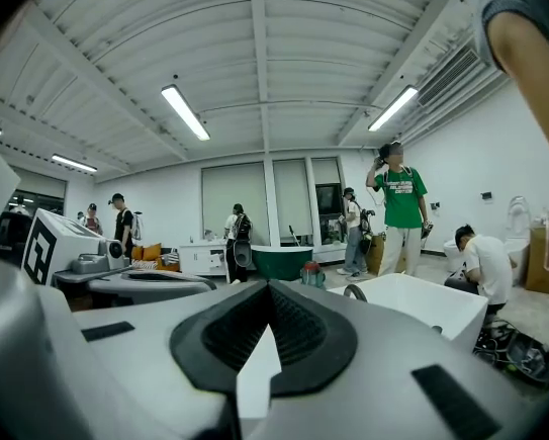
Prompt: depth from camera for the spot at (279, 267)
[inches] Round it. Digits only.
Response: 109

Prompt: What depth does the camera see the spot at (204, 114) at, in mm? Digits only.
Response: 2074

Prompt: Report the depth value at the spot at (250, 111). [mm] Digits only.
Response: 2200

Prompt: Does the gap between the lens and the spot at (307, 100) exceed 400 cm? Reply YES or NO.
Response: NO.

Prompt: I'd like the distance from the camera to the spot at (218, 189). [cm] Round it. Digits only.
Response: 355

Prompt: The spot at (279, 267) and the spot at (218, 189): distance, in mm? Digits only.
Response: 2314

